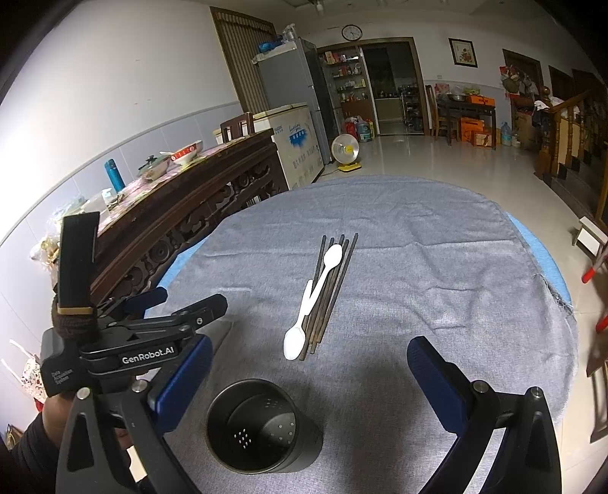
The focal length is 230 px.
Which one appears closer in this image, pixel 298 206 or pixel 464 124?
pixel 298 206

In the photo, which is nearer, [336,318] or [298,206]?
[336,318]

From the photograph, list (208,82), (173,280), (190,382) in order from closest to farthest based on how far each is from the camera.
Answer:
(190,382) < (173,280) < (208,82)

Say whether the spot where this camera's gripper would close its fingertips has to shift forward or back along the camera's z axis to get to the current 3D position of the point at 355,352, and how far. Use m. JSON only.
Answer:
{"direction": "forward", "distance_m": 0.139}

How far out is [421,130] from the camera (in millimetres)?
3503

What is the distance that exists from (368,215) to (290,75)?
2665mm

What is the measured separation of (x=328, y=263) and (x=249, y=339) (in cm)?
17.4

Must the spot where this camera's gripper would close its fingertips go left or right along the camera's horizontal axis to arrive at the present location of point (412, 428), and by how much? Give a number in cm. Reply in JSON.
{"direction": "right", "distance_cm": 10.6}

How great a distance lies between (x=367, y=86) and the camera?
3.13m

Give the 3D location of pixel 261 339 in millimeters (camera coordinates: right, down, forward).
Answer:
(-66, 101, 315)

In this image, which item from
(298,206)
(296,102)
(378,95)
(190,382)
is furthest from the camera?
(378,95)

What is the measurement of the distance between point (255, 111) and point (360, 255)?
2554mm

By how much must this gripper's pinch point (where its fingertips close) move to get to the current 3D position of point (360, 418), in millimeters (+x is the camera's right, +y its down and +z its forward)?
(54, 123, 74)

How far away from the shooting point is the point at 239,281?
0.42 meters

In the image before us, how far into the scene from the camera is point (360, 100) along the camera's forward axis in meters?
3.33

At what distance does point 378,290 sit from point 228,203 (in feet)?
1.93

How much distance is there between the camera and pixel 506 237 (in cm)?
33.4

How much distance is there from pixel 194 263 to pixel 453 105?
13.040 feet

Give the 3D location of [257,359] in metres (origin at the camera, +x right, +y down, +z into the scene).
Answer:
(-0.068, 0.123, 0.291)

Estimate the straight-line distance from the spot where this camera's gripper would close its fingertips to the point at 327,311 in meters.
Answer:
0.20

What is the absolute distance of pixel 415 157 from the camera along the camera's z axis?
245.6 centimetres

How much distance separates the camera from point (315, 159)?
2387mm

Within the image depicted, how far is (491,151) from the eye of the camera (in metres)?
2.38

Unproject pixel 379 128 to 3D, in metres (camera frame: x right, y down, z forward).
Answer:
(1.397, -2.713, 3.811)

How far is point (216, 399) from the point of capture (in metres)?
0.17

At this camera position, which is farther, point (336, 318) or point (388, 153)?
point (388, 153)

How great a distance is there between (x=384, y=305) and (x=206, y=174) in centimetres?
60.6
